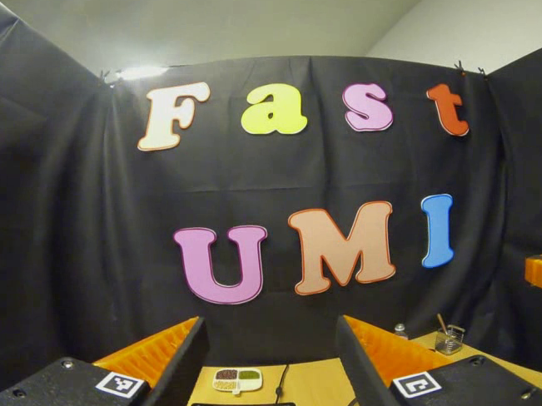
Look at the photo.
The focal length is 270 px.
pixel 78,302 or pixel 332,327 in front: Pixel 78,302
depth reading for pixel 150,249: 32.4 inches
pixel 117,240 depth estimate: 32.3 inches
